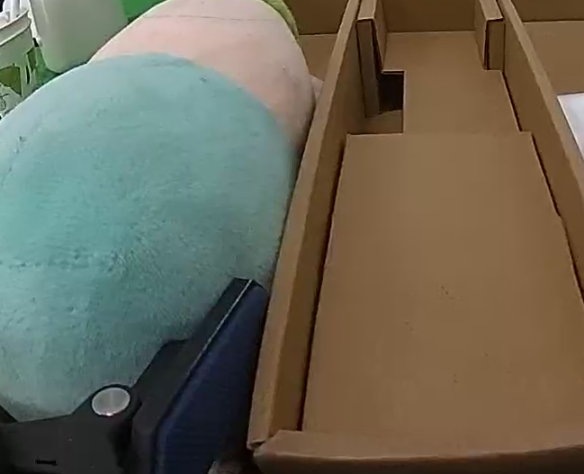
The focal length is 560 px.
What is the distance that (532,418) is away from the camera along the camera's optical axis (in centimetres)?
9.4

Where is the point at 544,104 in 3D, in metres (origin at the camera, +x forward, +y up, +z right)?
(0.142, 0.037, 0.072)

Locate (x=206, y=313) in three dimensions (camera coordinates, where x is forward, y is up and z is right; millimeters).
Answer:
(107, -15, -17)

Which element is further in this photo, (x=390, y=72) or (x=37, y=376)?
(x=390, y=72)

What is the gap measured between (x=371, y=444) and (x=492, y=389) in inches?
1.19

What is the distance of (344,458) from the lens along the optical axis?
0.09 m

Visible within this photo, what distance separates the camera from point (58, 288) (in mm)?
93

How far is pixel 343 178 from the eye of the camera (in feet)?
0.52

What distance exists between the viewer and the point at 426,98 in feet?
0.69

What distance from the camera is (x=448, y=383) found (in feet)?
0.34

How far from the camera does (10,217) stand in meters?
0.10

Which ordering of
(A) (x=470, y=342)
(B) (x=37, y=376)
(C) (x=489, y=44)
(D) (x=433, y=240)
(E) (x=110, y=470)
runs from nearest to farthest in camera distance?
1. (E) (x=110, y=470)
2. (B) (x=37, y=376)
3. (A) (x=470, y=342)
4. (D) (x=433, y=240)
5. (C) (x=489, y=44)

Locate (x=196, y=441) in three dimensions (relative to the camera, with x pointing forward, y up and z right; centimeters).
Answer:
(8.4, -3.3, -1.7)

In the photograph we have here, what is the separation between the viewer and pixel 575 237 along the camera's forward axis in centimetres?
11.6

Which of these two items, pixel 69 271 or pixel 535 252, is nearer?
pixel 69 271

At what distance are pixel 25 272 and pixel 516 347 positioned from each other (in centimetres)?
9.6

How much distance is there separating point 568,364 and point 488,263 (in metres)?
0.03

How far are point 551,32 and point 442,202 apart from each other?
9.07 inches

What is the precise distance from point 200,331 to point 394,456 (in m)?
0.04

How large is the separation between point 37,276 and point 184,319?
1.14 inches

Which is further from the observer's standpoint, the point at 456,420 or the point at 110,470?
the point at 456,420

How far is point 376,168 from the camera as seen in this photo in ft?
0.52

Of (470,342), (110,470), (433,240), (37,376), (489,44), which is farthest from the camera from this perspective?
(489,44)
